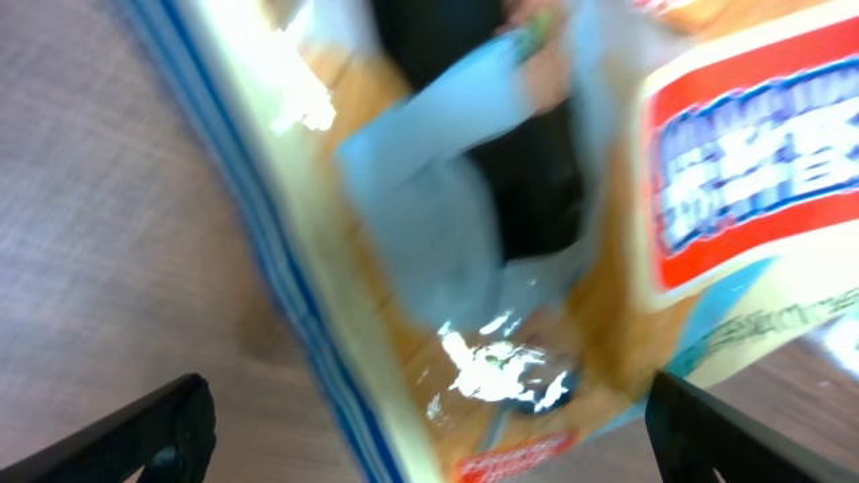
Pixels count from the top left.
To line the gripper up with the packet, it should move 0.7 inches right and 2.0 inches up.
